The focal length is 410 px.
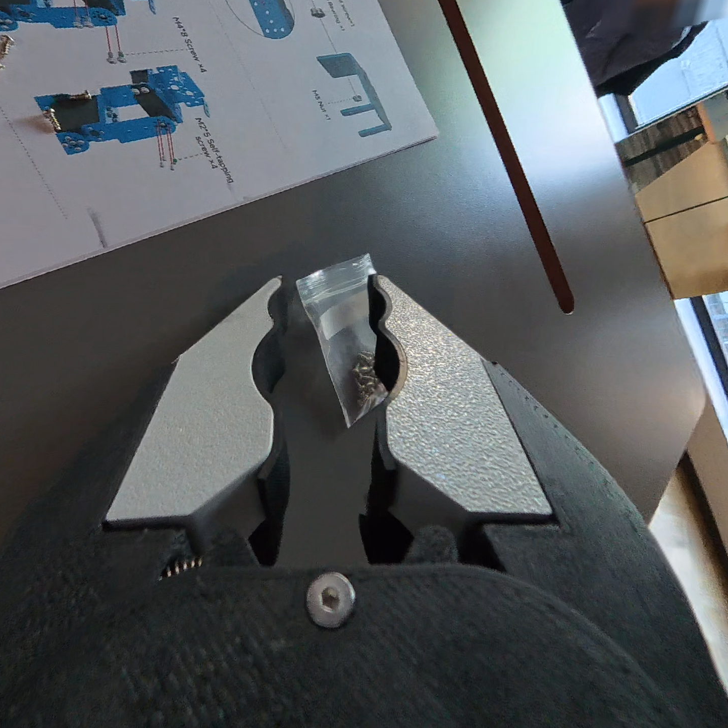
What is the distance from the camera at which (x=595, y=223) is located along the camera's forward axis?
1.023 feet

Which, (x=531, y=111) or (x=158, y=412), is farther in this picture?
(x=531, y=111)

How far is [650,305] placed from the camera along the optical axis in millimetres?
350

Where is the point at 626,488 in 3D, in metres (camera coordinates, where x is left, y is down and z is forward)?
(-0.169, 0.077, 0.290)

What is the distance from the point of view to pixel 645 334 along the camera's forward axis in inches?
13.34

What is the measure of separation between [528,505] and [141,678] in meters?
0.056

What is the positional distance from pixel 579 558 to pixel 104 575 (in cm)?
6.7

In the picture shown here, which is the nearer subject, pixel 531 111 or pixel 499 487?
pixel 499 487

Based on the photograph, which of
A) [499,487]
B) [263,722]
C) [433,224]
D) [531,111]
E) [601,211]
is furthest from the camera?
[601,211]

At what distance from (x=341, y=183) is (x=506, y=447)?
13.8 cm

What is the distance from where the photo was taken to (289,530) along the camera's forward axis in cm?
14.6

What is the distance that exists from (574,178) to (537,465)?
30.2cm

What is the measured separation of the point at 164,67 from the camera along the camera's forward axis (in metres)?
0.128

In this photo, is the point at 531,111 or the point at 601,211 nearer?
the point at 531,111

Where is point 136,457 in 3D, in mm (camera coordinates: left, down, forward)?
(41, 16, 73)

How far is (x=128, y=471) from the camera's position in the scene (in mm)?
70

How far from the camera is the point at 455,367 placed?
95mm

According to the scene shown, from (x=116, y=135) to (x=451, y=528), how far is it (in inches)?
5.73

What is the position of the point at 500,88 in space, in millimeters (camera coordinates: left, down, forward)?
(-89, -183, 254)

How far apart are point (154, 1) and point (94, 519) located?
170 millimetres

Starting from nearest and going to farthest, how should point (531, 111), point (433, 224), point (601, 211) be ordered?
point (433, 224), point (531, 111), point (601, 211)

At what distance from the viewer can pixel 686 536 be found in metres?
3.104

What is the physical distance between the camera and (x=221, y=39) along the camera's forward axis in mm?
141
